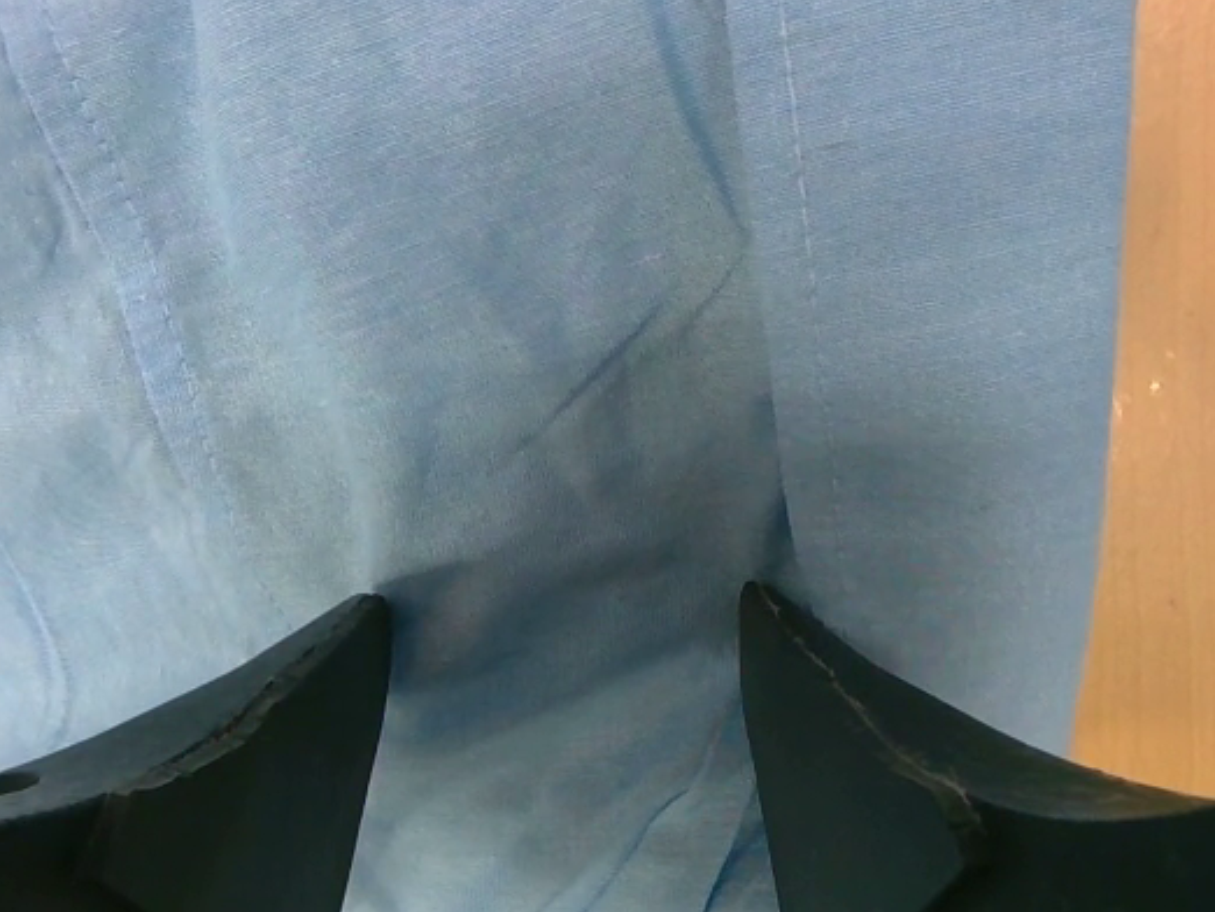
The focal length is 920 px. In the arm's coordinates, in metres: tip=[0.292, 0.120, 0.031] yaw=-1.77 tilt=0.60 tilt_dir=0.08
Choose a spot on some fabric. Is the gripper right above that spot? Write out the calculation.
Fabric: pixel (429, 280)
Going straight down, the gripper lands at: (564, 613)
Gap right in the image ~ -0.018 m
Gap up in the image ~ 0.054 m
Image right, in the arm's axes = (cos(yaw), sin(yaw)) = (cos(-1.77), sin(-1.77)) = (-0.198, -0.980)
Image up, in the arm's axes = (-sin(yaw), cos(yaw)) = (0.980, -0.198)
Move = gap right * image right + gap up * image up = -0.018 * (-0.198, -0.980) + 0.054 * (0.980, -0.198) = (0.056, 0.007) m
Target = tip + move = (0.292, 0.120) + (0.056, 0.007) = (0.348, 0.127) m
Length of the move = sqrt(0.056**2 + 0.007**2) = 0.056 m
Lined up (within 0.02 m)? 0.056 >= 0.02, so no
